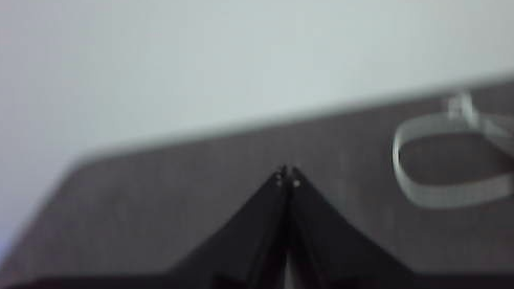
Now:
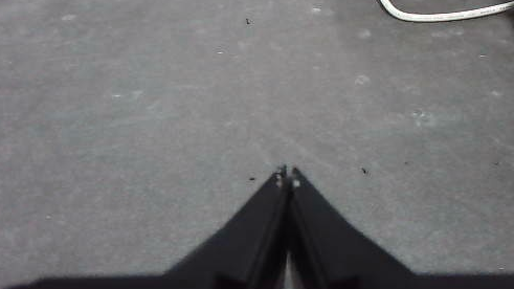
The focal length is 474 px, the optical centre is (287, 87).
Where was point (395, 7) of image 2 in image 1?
[410, 178]
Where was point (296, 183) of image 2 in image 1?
on the gripper
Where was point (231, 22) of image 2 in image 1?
hidden
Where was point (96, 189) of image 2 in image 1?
out of view
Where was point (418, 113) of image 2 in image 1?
out of view
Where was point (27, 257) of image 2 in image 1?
out of view
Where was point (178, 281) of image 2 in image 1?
on the gripper
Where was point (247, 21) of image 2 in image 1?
hidden
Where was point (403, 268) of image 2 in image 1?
on the gripper
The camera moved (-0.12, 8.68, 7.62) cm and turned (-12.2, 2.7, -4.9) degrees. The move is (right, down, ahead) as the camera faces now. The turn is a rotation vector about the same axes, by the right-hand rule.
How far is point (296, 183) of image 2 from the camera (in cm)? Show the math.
In image 1: it moves with the camera, so can't triangulate
Depth by eye ≈ 11.7 cm
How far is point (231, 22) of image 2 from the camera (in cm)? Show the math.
In image 1: hidden, so can't triangulate
Depth by eye ≈ 51.4 cm
